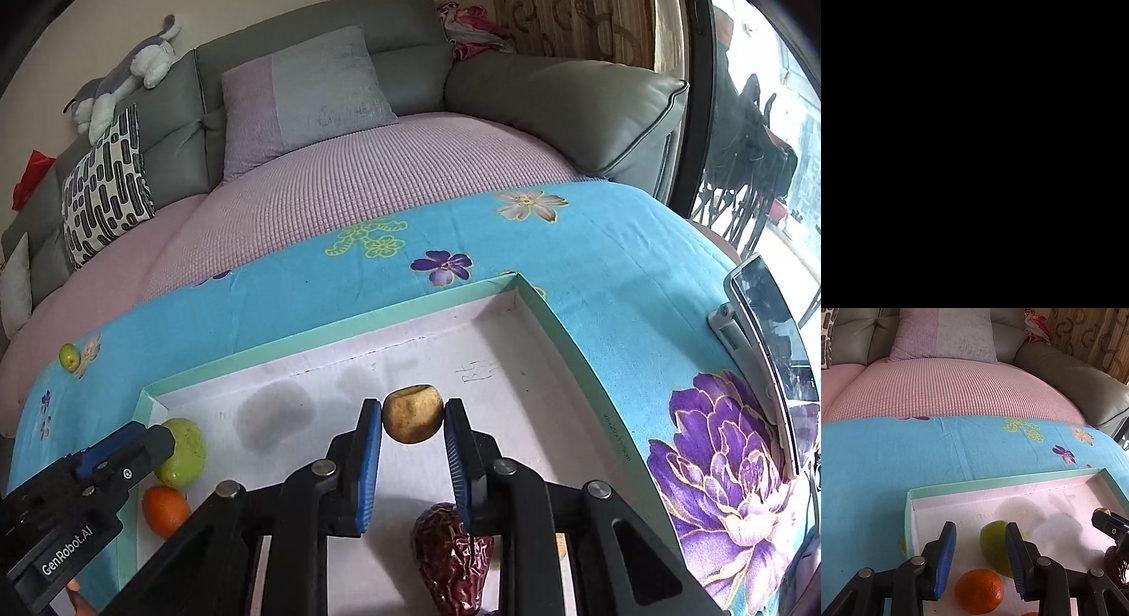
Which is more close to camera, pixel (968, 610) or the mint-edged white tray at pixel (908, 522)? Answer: pixel (968, 610)
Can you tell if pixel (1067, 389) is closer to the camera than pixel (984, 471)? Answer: nope
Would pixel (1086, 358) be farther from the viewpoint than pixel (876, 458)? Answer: yep
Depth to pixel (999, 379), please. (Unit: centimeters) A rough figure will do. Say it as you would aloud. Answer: forty-eight centimetres
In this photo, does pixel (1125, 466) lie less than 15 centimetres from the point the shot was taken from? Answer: nope
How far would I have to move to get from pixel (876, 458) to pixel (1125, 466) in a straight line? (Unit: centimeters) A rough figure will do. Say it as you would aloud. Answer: fifty-one centimetres
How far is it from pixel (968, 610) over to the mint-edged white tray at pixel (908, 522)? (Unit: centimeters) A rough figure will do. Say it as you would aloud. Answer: eight centimetres
